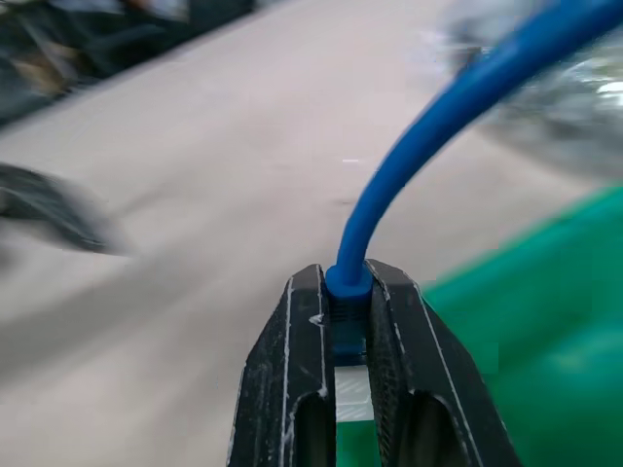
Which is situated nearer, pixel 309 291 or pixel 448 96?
pixel 448 96

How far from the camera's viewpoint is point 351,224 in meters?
0.071

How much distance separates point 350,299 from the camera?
0.267ft

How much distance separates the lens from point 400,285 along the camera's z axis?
0.079 metres

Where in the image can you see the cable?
(458, 108)

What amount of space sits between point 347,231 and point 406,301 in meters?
0.018

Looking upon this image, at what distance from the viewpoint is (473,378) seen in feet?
0.201

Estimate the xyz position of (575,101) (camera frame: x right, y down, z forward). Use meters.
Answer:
(0.149, -0.073, 0.211)

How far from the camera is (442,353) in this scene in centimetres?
6.4

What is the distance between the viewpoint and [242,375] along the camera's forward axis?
0.211 ft

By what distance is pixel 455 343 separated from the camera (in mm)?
66

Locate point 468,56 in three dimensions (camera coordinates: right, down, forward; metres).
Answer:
(0.109, -0.119, 0.256)

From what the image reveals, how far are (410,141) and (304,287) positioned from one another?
37 mm

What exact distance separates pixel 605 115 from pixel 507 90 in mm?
199

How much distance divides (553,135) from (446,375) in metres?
0.228

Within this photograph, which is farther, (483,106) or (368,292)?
(368,292)

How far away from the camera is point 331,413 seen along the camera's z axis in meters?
0.060
